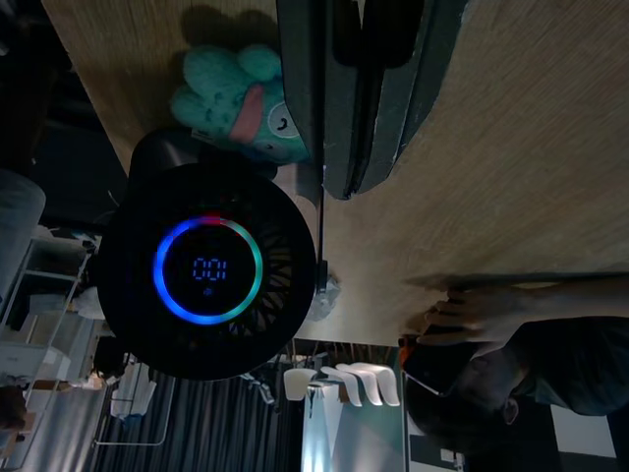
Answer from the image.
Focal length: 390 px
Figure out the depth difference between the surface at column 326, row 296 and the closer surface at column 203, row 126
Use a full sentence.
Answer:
The camera's distance to the surface at column 326, row 296 is greater than its distance to the surface at column 203, row 126 by 425 mm.
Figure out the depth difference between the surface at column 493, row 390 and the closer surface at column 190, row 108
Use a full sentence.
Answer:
The camera's distance to the surface at column 493, row 390 is greater than its distance to the surface at column 190, row 108 by 496 mm.
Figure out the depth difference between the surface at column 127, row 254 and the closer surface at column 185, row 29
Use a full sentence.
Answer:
The camera's distance to the surface at column 127, row 254 is greater than its distance to the surface at column 185, row 29 by 35 mm.
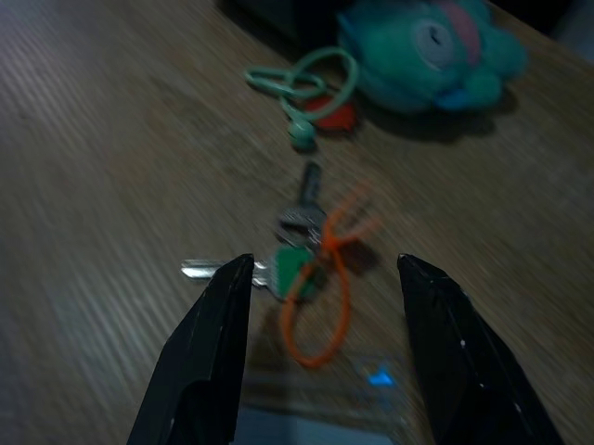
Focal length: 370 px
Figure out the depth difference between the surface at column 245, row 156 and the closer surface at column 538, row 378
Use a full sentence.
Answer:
The camera's distance to the surface at column 245, row 156 is greater than its distance to the surface at column 538, row 378 by 42 mm.
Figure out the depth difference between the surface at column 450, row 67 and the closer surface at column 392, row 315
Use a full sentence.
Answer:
The camera's distance to the surface at column 450, row 67 is greater than its distance to the surface at column 392, row 315 by 29 mm.
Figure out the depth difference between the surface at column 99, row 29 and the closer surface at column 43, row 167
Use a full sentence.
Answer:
The camera's distance to the surface at column 99, row 29 is greater than its distance to the surface at column 43, row 167 by 50 mm.
